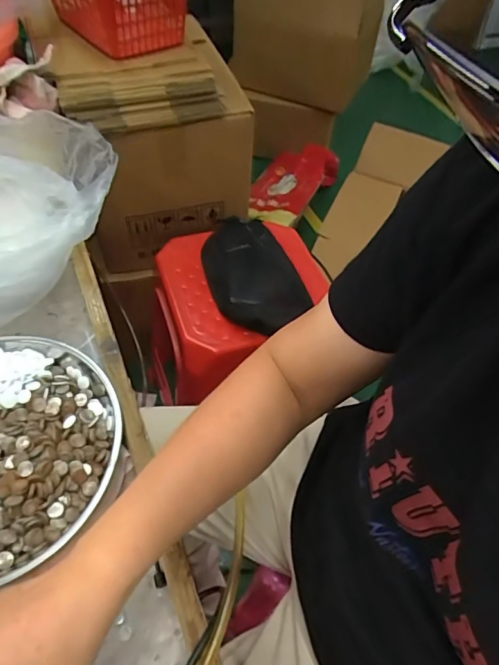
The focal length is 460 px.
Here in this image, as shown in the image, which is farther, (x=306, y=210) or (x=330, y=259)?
(x=306, y=210)

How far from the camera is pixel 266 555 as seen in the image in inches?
20.93

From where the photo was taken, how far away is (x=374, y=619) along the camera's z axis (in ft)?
1.086

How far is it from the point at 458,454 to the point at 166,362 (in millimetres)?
997

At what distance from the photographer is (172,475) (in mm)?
326

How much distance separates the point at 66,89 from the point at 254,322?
44.8cm

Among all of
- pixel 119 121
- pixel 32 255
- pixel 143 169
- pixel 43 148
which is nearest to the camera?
pixel 32 255

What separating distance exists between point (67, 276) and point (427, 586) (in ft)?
1.606

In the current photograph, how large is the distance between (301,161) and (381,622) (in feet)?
4.832

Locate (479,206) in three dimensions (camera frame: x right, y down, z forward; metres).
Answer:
(0.119, -0.065, 0.241)

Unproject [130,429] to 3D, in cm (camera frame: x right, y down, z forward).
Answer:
(-11.0, 9.0, 43.1)

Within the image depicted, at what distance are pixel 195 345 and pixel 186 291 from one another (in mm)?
113

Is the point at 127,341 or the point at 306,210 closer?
the point at 127,341

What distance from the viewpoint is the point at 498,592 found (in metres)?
0.231

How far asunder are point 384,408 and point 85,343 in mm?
352

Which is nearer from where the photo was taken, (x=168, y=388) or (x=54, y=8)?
(x=54, y=8)

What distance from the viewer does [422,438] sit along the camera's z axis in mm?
263

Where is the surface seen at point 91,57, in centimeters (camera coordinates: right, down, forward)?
(-24.4, -42.5, 71.7)

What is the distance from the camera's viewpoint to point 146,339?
111.9 centimetres

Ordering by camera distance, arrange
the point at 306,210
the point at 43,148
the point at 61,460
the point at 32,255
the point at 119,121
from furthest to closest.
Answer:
the point at 306,210 → the point at 119,121 → the point at 43,148 → the point at 32,255 → the point at 61,460

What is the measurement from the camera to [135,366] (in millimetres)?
1125

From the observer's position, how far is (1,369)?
450mm

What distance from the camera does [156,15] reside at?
72.3 centimetres
